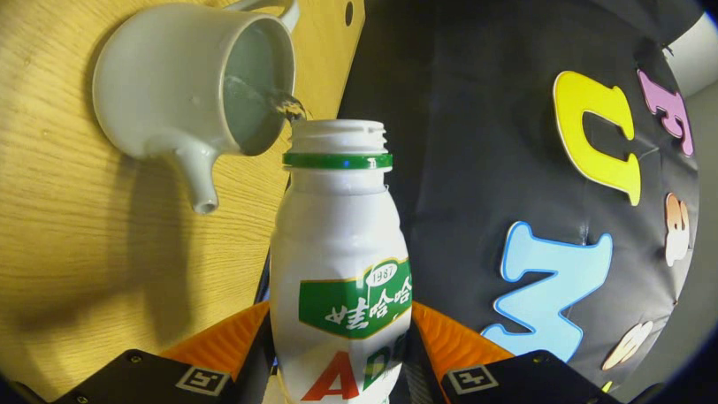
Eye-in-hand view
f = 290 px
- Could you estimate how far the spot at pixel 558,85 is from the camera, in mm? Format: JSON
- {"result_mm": 397}
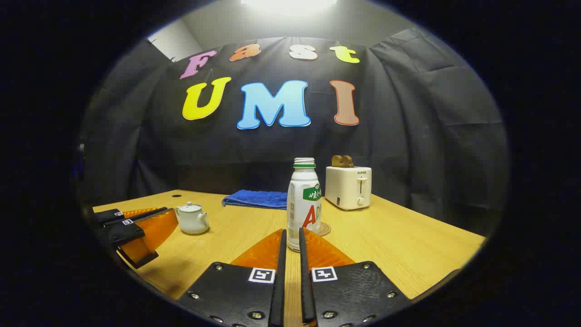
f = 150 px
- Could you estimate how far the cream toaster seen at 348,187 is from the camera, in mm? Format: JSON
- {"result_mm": 406}
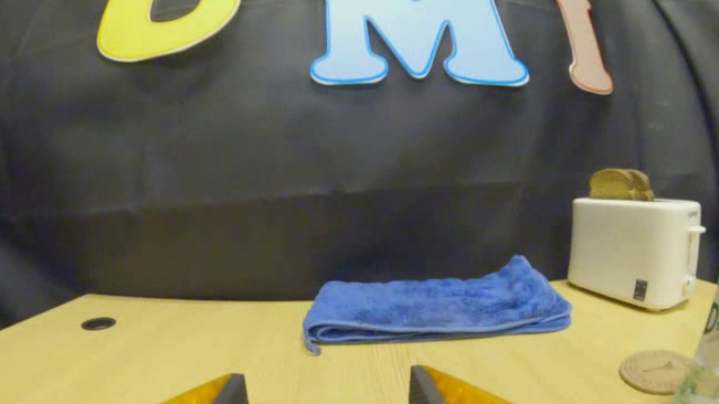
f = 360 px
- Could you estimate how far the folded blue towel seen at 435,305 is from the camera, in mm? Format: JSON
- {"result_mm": 435}
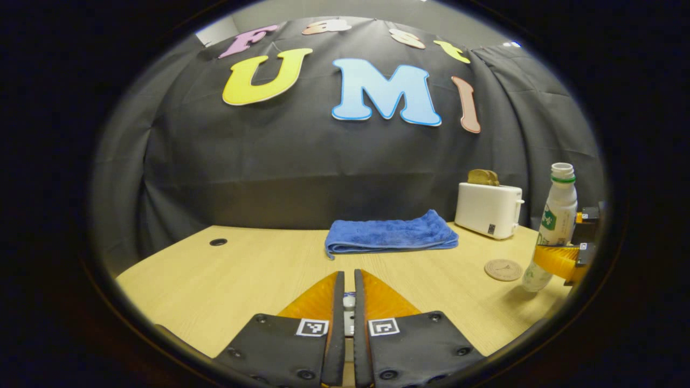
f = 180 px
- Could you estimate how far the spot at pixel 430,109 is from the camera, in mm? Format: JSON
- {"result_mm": 502}
